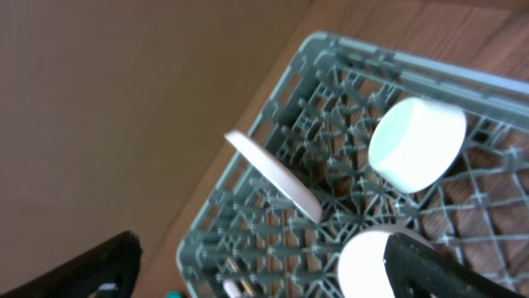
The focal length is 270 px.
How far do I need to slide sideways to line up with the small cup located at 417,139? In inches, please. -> About 6.7 inches right.
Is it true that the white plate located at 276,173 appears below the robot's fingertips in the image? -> No.
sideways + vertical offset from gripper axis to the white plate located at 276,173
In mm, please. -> Shift 15 millimeters right and 82 millimeters down.
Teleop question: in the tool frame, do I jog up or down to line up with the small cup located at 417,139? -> Go down.
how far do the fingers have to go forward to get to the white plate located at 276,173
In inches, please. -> About 7.7 inches along the axis.
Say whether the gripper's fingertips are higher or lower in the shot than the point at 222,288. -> The gripper's fingertips are higher in the shot.
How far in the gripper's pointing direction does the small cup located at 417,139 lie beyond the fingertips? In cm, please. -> Estimated 20.2 centimeters.
